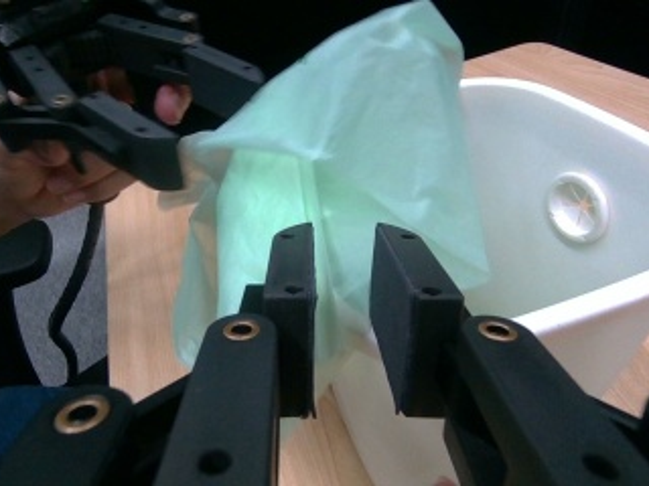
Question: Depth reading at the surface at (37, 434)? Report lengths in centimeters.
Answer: 5.1 cm

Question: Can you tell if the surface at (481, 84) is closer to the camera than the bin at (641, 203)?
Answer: No

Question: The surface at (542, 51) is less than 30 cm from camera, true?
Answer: No

